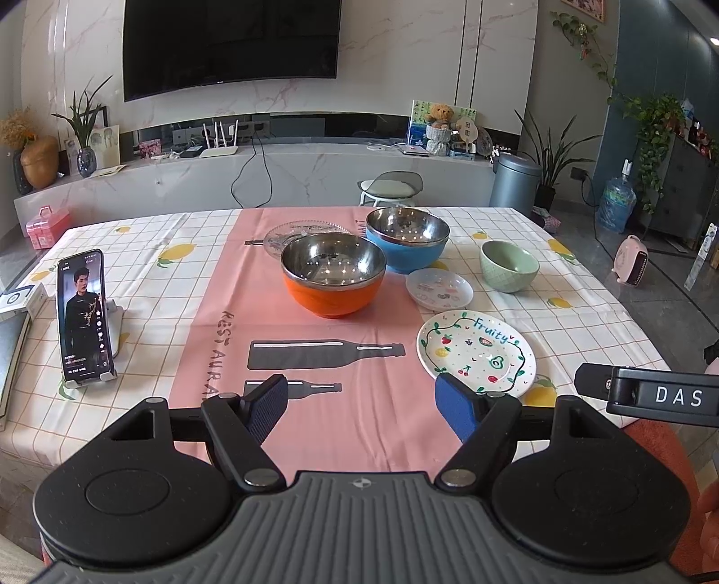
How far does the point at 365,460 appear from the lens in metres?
0.26

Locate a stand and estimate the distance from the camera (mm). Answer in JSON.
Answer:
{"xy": [114, 328], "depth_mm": 341}

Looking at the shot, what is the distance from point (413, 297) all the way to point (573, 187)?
227.4 cm

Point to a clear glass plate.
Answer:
[287, 233]

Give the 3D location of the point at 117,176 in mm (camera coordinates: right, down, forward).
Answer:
(-1290, -659, 1343)

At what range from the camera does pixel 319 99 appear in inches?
59.67

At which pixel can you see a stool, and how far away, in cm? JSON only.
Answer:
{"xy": [390, 185], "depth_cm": 133.0}

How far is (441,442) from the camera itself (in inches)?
10.79

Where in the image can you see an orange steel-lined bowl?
(332, 276)

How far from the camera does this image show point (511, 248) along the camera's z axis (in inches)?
19.32

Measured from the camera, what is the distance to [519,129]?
1693 millimetres

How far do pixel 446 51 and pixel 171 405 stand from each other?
1939mm

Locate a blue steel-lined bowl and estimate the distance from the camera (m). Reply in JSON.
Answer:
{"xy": [406, 245], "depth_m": 0.428}

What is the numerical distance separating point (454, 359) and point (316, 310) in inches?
6.34

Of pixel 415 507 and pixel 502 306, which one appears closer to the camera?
pixel 415 507

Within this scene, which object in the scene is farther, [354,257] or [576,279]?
[576,279]

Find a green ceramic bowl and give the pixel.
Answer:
[508,265]

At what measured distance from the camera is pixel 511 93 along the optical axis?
1555 mm

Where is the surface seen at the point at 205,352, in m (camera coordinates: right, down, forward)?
(-0.170, 0.057, 0.337)

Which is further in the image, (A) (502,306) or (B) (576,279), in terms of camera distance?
(B) (576,279)

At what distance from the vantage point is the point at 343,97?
1.52 meters

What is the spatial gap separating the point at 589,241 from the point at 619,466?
2164 mm

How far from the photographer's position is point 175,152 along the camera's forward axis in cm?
150.3
